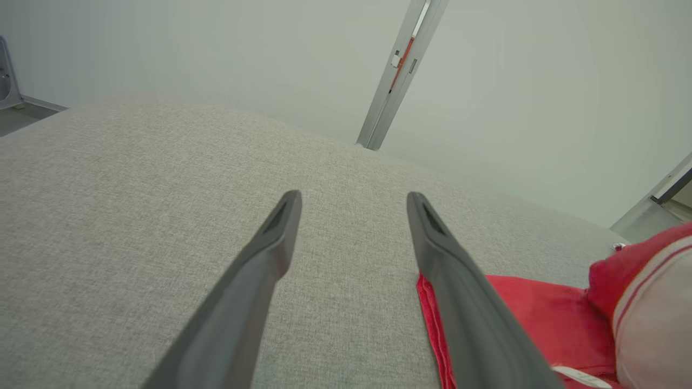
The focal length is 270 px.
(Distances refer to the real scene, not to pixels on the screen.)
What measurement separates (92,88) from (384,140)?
828 mm

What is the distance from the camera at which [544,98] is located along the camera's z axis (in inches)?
27.08

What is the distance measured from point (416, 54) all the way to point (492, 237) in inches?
19.51

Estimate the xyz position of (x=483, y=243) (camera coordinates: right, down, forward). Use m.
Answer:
(0.166, 0.058, 0.316)

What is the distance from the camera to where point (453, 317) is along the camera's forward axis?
6.7 centimetres

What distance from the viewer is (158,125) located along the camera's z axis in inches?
11.99

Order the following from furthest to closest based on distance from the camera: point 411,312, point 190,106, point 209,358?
1. point 190,106
2. point 411,312
3. point 209,358

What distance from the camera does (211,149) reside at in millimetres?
294

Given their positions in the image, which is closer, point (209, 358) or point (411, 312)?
point (209, 358)

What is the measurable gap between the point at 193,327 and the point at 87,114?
14.93 inches

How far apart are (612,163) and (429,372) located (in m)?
1.024

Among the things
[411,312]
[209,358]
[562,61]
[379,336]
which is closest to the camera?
[209,358]

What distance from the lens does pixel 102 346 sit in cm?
13.7

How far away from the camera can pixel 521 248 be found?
33.7cm

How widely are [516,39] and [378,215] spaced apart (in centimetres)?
63.1

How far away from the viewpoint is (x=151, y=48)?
2.049 ft

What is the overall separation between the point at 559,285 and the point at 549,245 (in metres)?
0.102

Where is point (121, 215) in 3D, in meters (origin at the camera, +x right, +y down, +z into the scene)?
(-0.172, 0.016, 0.197)

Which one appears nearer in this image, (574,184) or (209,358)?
(209,358)

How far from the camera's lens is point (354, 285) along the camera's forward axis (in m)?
0.213

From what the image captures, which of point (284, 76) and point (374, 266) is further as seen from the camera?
point (284, 76)

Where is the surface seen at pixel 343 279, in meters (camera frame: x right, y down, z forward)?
(-0.002, 0.068, 0.215)

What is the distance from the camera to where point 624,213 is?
91.6cm
